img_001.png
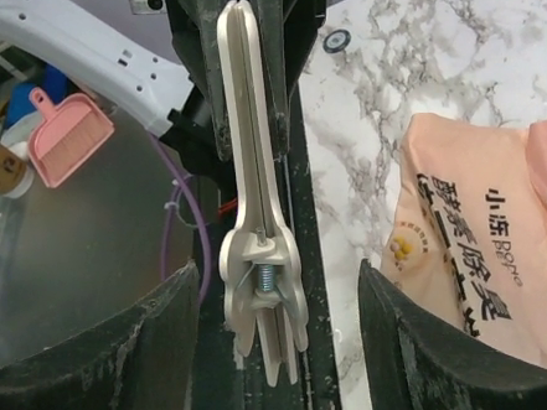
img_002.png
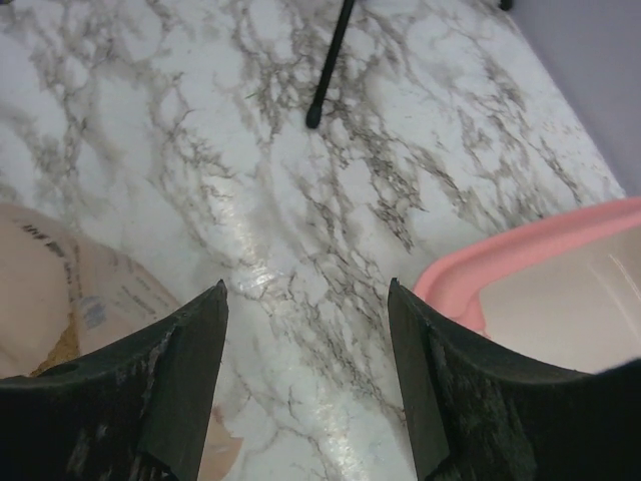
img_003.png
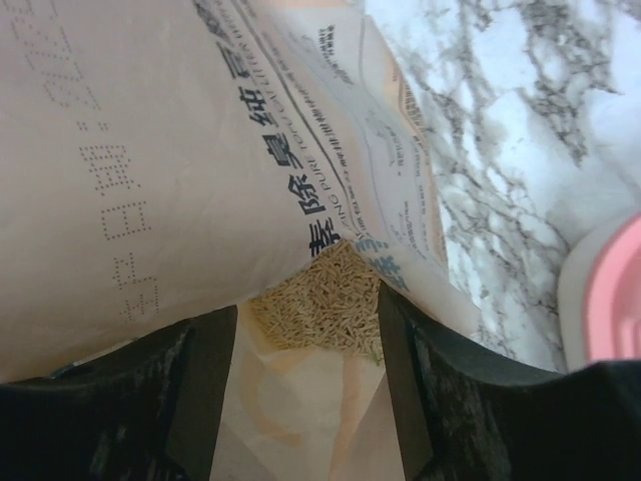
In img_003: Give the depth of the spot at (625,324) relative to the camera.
Somewhere near 20.6 centimeters.
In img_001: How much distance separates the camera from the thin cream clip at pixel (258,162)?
13.3 centimeters.
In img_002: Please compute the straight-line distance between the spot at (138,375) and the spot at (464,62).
That's roughly 59.1 centimeters.
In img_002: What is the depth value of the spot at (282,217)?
The spot at (282,217) sits about 43.1 centimeters away.
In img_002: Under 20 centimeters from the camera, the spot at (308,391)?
No
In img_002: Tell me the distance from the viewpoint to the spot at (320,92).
The spot at (320,92) sits about 44.4 centimeters away.
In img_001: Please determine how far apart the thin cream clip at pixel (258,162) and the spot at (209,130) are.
~36.7 centimeters
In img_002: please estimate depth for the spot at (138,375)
Its depth is about 7.8 centimeters.
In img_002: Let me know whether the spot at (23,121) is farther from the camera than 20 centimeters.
Yes
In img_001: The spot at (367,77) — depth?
The camera is 59.8 centimeters from the spot at (367,77).
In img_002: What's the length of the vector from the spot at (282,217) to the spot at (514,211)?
The distance is about 28.7 centimeters.
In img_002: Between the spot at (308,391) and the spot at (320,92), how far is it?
Somewhere around 32.0 centimeters.
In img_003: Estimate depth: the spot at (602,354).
21.5 centimeters from the camera.
